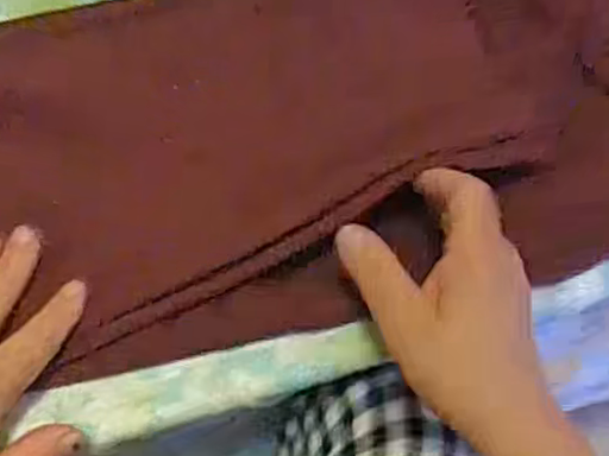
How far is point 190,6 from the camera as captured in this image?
45.1 cm

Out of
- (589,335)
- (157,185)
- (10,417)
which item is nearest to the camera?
(10,417)

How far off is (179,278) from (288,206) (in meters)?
0.069

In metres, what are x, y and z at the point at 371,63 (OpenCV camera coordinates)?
(0.036, -0.090, 0.445)

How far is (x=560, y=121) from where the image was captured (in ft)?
1.407

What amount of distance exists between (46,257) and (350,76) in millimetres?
190

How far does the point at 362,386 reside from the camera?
445mm

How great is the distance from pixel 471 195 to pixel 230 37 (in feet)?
0.544

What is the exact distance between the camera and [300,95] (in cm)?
44.4

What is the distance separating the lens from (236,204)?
0.419 m

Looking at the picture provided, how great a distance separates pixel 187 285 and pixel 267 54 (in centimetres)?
14.1

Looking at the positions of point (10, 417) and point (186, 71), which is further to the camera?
point (186, 71)

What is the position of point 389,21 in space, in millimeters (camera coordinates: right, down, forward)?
(46, -114, 449)

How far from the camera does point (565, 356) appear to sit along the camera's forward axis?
572mm

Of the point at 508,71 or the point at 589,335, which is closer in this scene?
the point at 508,71

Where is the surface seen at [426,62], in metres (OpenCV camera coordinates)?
(0.065, -0.089, 0.442)

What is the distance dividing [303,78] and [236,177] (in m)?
0.069

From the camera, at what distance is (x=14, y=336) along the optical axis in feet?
1.210

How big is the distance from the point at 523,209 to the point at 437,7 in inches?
4.72

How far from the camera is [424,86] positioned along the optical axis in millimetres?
439

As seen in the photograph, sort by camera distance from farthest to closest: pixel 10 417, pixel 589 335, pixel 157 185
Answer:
pixel 589 335, pixel 157 185, pixel 10 417

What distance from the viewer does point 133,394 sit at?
0.388 m

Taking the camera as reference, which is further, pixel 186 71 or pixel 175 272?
pixel 186 71
